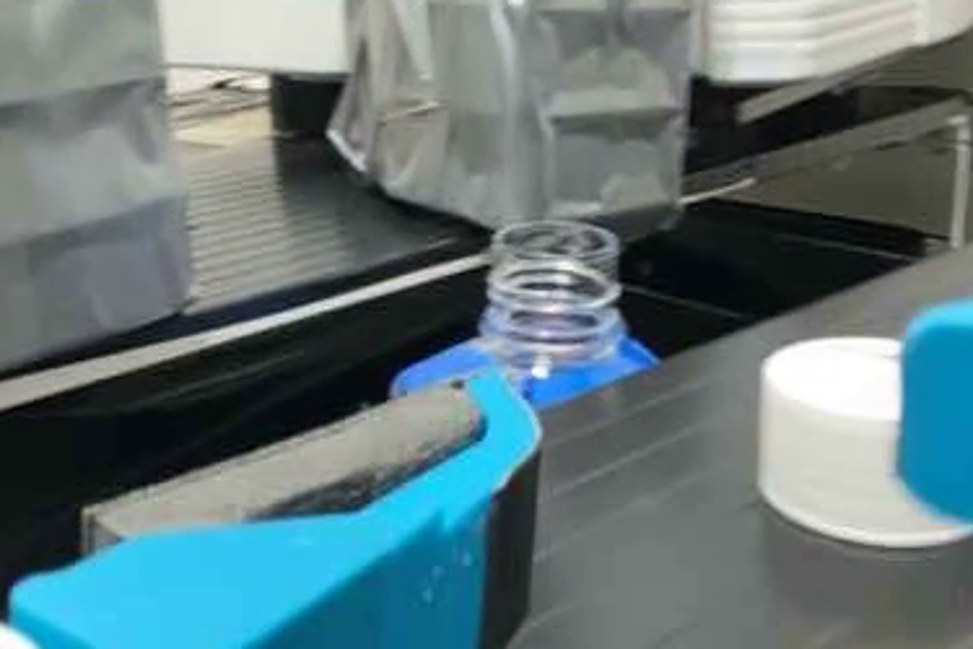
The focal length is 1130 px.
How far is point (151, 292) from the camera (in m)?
0.340
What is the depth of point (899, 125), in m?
0.604
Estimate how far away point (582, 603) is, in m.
0.195
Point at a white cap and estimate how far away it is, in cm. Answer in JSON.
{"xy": [828, 416], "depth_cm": 20.5}
